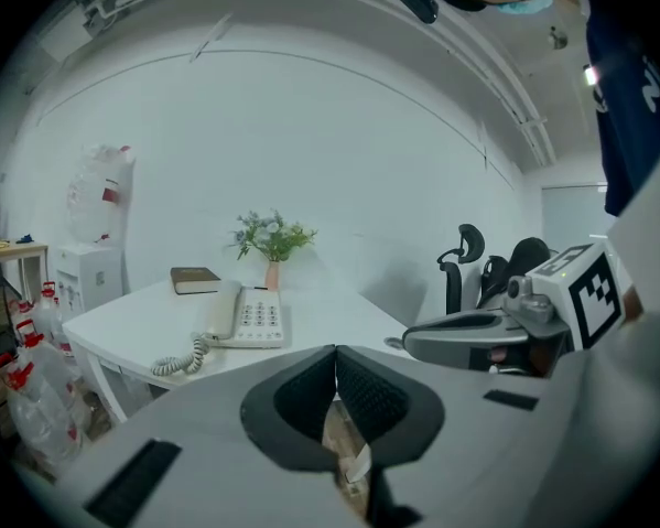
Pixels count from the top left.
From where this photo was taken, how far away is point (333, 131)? 75.5 centimetres
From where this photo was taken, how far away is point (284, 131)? 69.4 centimetres
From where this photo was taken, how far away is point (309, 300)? 65.4 centimetres
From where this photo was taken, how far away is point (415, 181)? 92.0 centimetres
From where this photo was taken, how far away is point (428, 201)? 95.9 centimetres
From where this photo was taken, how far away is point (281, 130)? 68.9 centimetres
